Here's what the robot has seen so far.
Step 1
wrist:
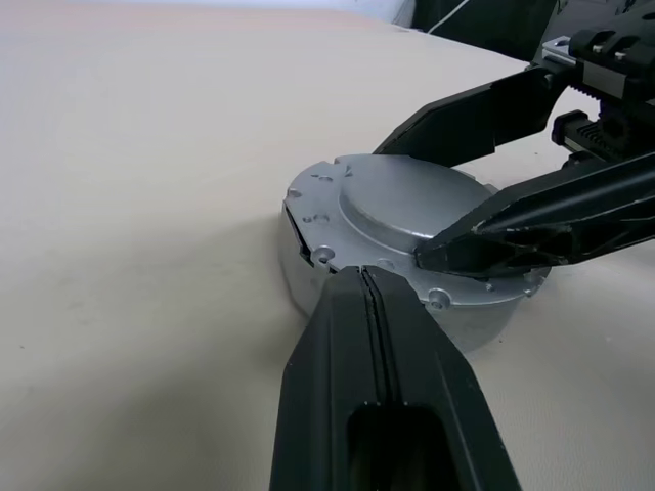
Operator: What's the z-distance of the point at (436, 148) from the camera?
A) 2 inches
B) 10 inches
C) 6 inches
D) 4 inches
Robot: C
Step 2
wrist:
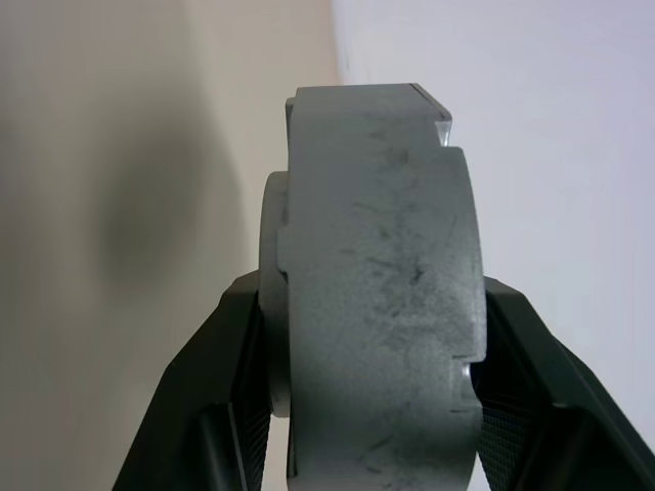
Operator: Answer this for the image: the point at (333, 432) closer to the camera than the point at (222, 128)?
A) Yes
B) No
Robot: A
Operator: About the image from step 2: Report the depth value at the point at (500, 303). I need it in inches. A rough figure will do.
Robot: 3 inches
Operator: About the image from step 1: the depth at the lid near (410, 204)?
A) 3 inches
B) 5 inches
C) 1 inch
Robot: B
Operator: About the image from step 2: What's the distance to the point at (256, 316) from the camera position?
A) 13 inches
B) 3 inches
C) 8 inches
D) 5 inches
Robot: B
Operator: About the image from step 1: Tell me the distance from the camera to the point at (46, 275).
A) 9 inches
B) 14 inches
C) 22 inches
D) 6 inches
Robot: D
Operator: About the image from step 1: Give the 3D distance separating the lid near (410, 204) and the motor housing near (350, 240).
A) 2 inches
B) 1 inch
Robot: B
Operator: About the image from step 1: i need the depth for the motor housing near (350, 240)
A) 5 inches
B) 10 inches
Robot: A
